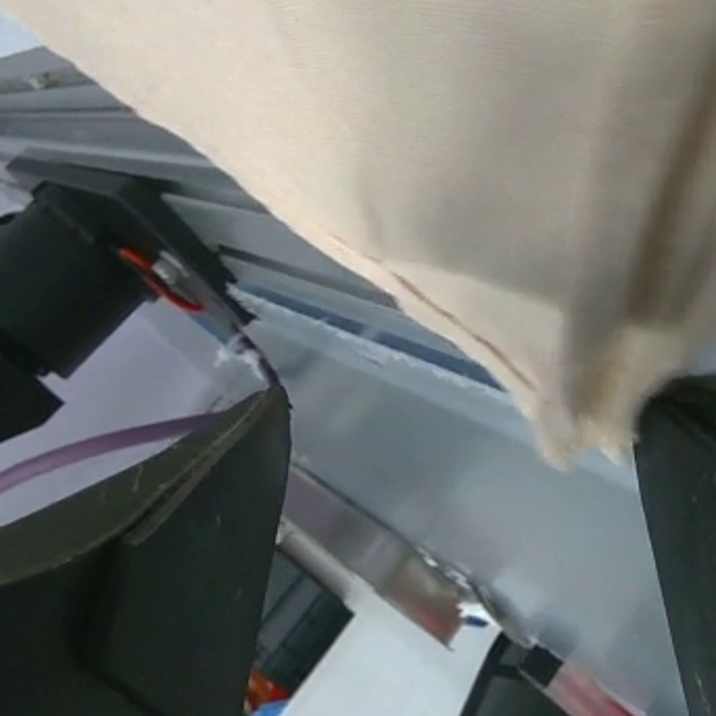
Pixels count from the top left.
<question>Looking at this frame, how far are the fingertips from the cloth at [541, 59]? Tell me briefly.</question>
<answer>7.6 cm.</answer>
